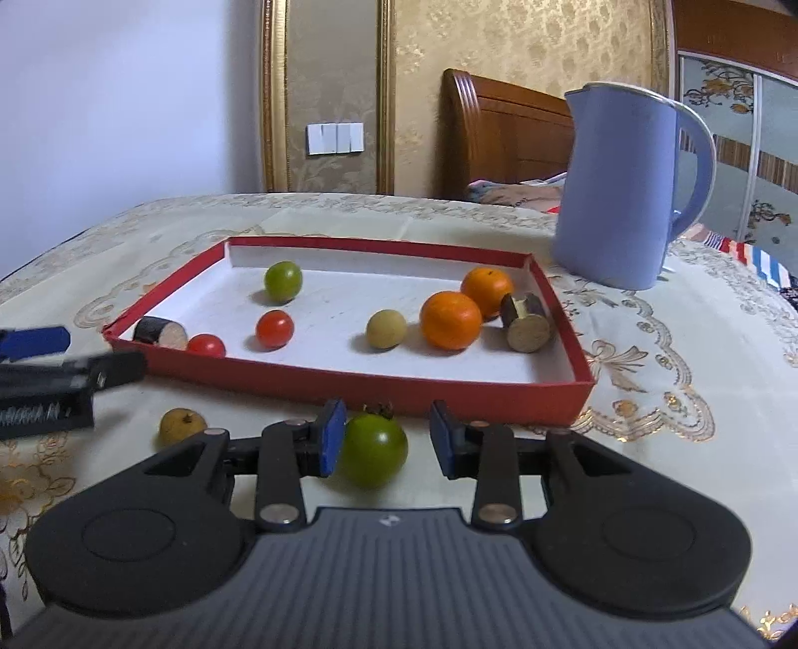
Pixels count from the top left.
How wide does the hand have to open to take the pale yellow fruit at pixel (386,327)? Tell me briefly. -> Somewhere near 2.9 centimeters.
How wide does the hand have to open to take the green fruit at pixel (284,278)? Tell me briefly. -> Somewhere near 3.4 centimeters.
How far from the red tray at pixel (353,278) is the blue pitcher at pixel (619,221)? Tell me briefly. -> approx 29.5 centimeters
